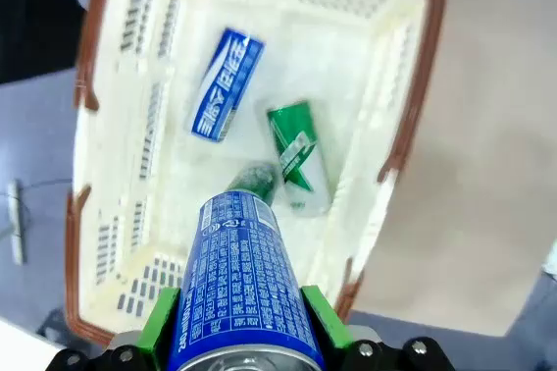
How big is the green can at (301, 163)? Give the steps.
Real size ≈ 12.9 cm
Opposite edges: (287, 106), (314, 215)
Size in the image = √((314 − 287)² + (215 − 106)²) = 112 px
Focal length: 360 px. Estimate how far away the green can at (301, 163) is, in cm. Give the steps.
Depth = focal length × real size ÷ size in the image = 360 × 12.9 ÷ 112 = 41.5 cm
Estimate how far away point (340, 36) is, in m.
0.381
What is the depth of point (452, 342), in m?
1.456
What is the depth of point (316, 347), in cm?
10.4
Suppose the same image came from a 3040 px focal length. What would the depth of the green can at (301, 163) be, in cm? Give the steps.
Depth = focal length × real size ÷ size in the image = 3040 × 12.9 ÷ 112 = 350.1 cm
